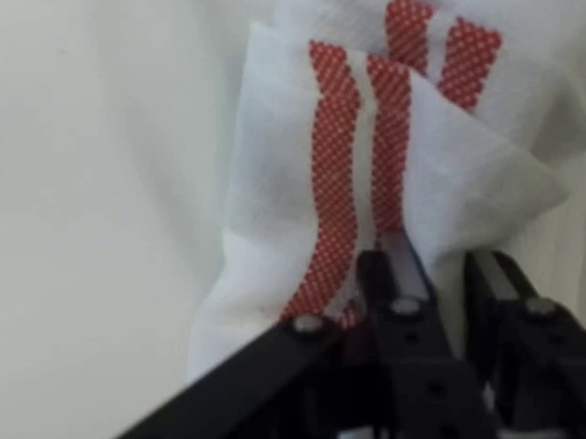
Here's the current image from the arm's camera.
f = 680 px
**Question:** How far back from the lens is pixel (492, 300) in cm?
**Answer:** 14 cm

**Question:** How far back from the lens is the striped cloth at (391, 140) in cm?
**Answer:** 16 cm

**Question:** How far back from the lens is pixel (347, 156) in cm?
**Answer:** 16 cm

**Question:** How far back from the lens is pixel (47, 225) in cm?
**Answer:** 22 cm

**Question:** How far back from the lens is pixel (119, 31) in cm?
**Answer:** 20 cm

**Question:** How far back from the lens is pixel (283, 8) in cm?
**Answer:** 16 cm

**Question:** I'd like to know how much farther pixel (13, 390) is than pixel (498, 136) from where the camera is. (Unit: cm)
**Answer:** 10 cm

